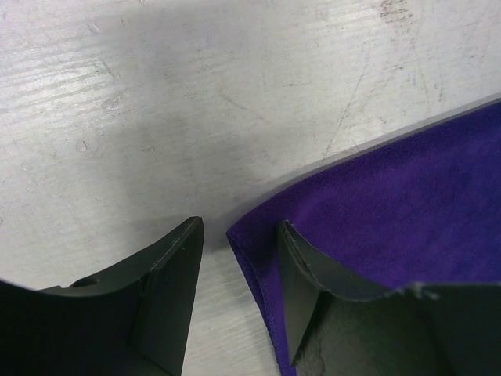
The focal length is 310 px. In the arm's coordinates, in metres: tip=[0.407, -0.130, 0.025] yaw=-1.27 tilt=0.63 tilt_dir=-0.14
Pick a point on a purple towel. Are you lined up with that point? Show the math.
Purple towel: pixel (404, 213)
Where the gripper would land, going straight down: (235, 221)
Error right in the picture ≈ 0.104 m
Error up in the picture ≈ -0.006 m, ignoring height (the point only appears above the landing spot because of the viewpoint)
Picture right, in the arm's axes = (cos(yaw), sin(yaw)) = (cos(-1.27), sin(-1.27)) = (0.296, -0.955)
Picture up, in the arm's axes = (-sin(yaw), cos(yaw)) = (0.955, 0.296)
Move = error right * picture right + error up * picture up = 0.104 * (0.296, -0.955) + (-0.006) * (0.955, 0.296) = (0.025, -0.101) m
New position = tip + move = (0.407, -0.130) + (0.025, -0.101) = (0.432, -0.231) m
Distance to move = sqrt(0.025^2 + (-0.101)^2) = 0.104 m
Lined up (within 0.02 m)? 0.104 >= 0.02, so no
